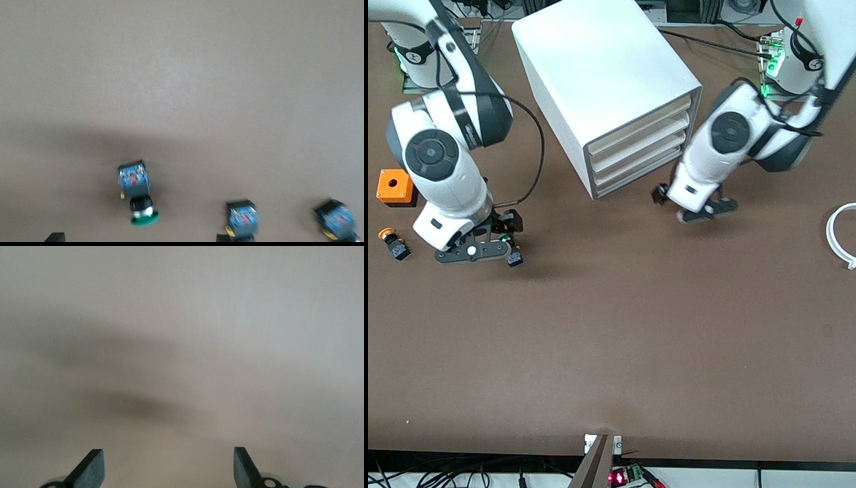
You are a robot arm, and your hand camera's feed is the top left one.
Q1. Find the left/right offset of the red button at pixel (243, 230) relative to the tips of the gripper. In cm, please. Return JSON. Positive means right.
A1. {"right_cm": 12.1}

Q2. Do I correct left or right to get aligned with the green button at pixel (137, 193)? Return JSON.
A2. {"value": "left"}

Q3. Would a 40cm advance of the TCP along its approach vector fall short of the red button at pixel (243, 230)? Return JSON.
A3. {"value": false}

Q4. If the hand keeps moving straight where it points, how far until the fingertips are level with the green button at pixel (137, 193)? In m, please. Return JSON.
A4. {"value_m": 0.157}

